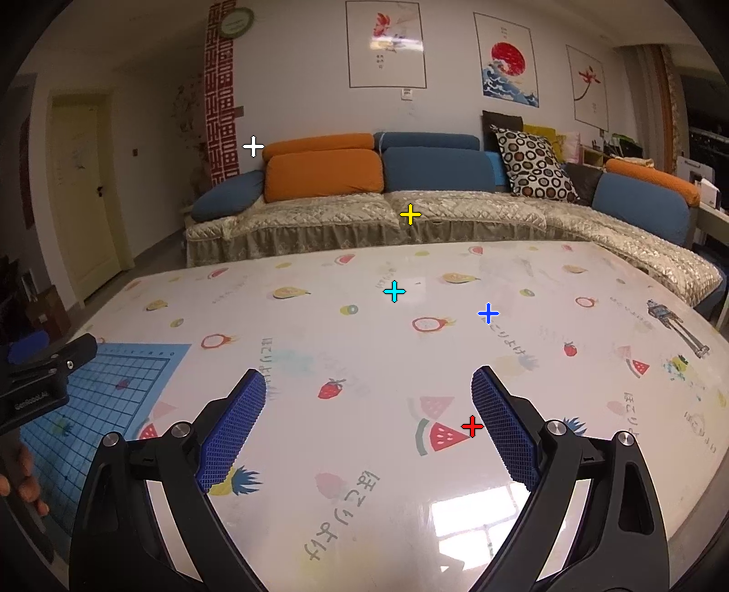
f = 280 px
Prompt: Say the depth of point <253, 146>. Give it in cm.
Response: about 176.4 cm

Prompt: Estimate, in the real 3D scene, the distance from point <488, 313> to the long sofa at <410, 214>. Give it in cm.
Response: about 84.8 cm

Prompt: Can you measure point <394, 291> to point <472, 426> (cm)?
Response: about 25.4 cm

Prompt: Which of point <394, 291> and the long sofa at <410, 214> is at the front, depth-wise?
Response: point <394, 291>

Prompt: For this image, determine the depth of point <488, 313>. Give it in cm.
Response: about 35.6 cm

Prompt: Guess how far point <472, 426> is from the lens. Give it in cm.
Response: about 20.7 cm

